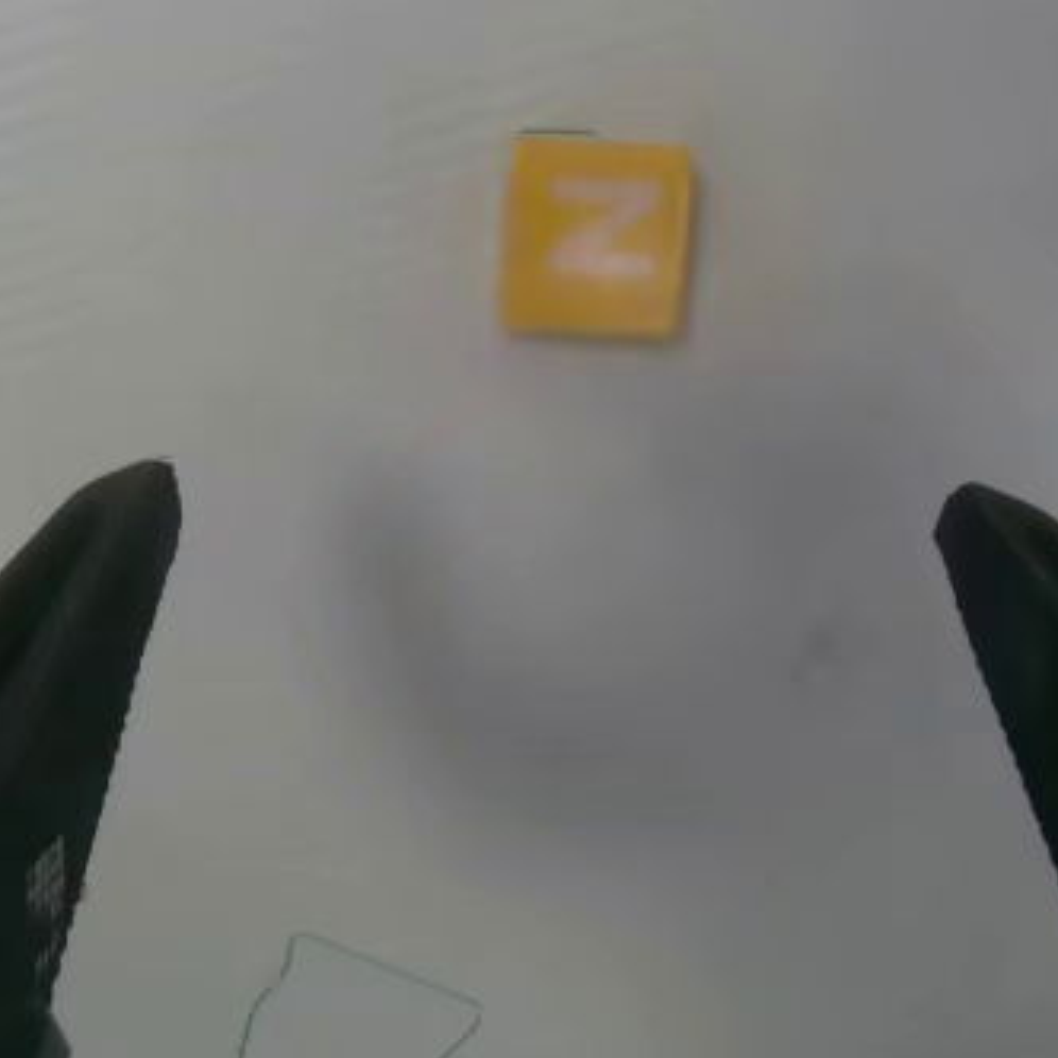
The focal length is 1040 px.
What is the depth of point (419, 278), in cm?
18.2
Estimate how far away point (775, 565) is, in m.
0.206
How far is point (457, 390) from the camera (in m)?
0.190
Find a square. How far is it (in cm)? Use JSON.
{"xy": [594, 259], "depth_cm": 16.8}
